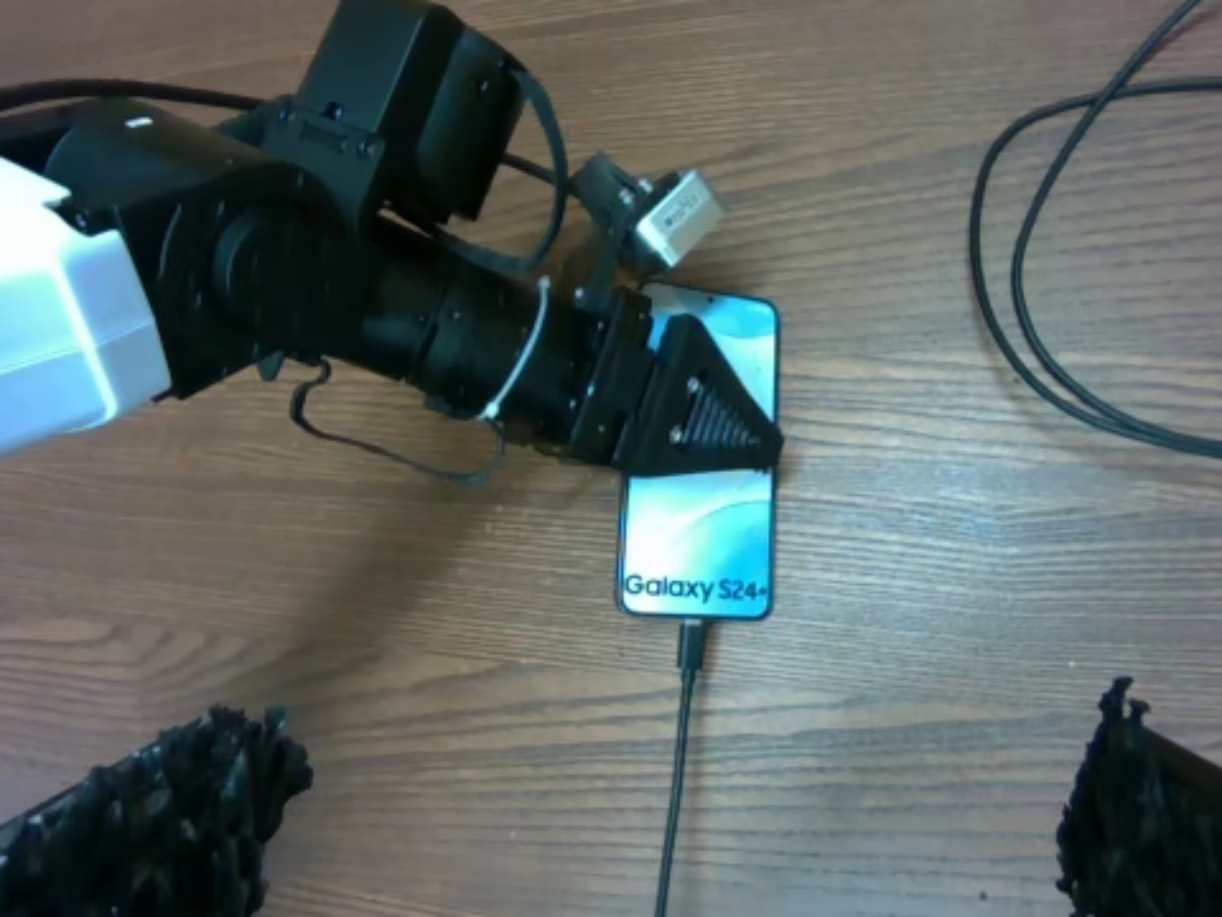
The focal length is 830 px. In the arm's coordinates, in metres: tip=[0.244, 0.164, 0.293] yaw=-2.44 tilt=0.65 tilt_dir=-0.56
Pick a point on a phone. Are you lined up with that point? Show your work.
Phone: pixel (698, 546)
Going straight down, the gripper lands at: (834, 650)
Error right in the image: about -0.063 m
Error up in the image: about 0.049 m
Image right, in the arm's axes = (cos(yaw), sin(yaw)) = (cos(-2.44), sin(-2.44)) = (-0.764, -0.645)
Image up, in the arm's axes = (-sin(yaw), cos(yaw)) = (0.645, -0.764)
Move = error right * image right + error up * image up = -0.063 * (-0.764, -0.645) + 0.049 * (0.645, -0.764) = (0.080, 0.003) m
New position = tip + move = (0.244, 0.164) + (0.080, 0.003) = (0.324, 0.167) m
Length of the move = sqrt(0.080^2 + 0.003^2) = 0.080 m
Lined up (within 0.02 m)? 0.080 >= 0.02, so no
